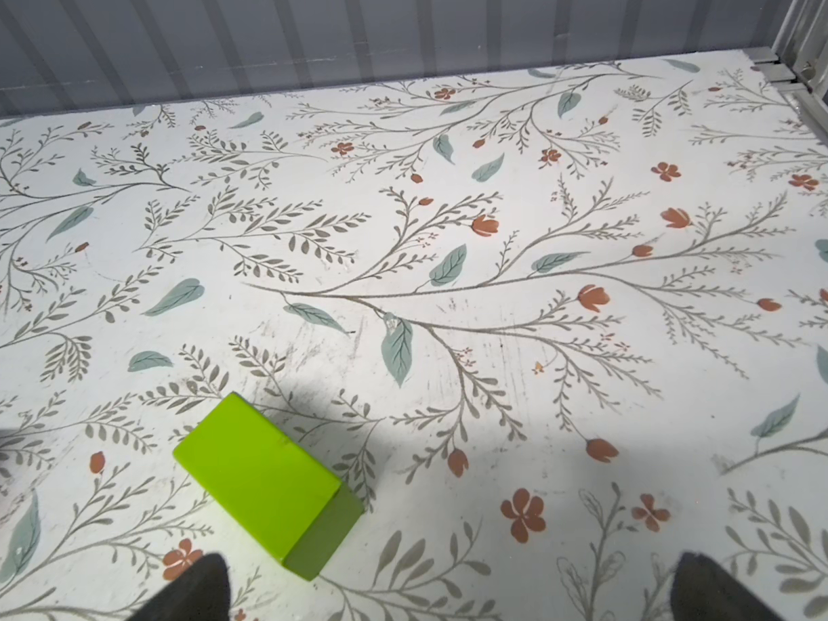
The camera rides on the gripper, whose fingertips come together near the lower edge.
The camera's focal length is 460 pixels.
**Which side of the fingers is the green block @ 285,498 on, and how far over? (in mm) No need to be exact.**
Left: 59 mm.

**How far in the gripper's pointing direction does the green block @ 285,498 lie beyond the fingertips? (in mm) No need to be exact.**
50 mm.

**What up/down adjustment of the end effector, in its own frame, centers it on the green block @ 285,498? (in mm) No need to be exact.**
Down: 30 mm.

